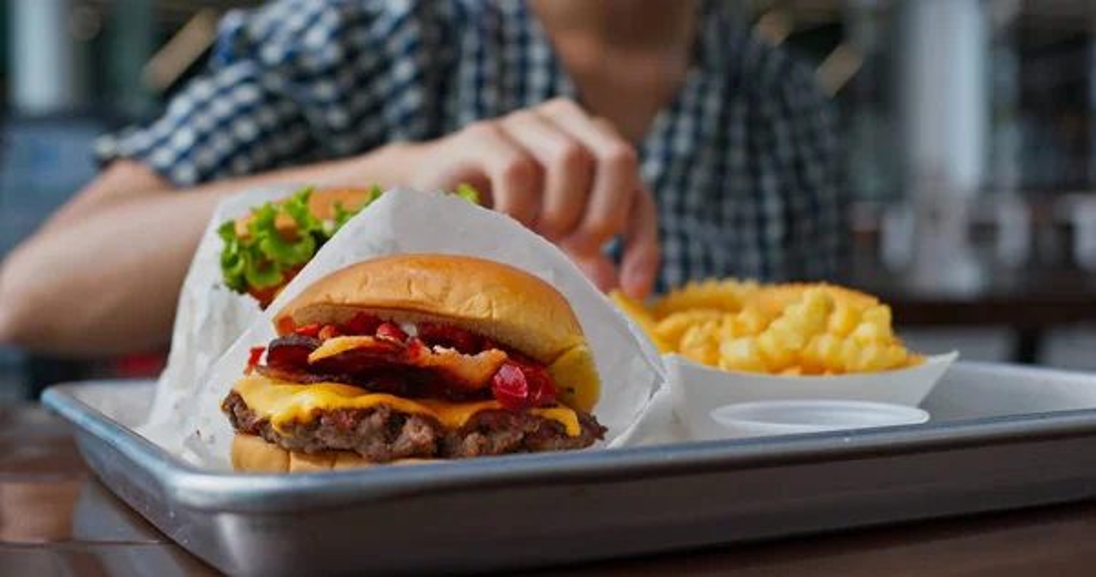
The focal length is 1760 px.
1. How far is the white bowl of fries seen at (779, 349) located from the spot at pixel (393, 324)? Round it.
0.16 metres
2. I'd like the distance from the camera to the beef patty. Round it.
0.48 metres
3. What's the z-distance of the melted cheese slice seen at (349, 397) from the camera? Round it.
0.49 metres
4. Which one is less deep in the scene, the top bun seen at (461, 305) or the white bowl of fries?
the top bun
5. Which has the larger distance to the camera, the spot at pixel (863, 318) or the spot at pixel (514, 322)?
the spot at pixel (863, 318)
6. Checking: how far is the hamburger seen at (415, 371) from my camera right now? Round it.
0.51 metres
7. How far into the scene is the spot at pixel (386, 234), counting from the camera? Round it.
0.56 metres
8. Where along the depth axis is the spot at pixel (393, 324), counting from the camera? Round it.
0.52 metres
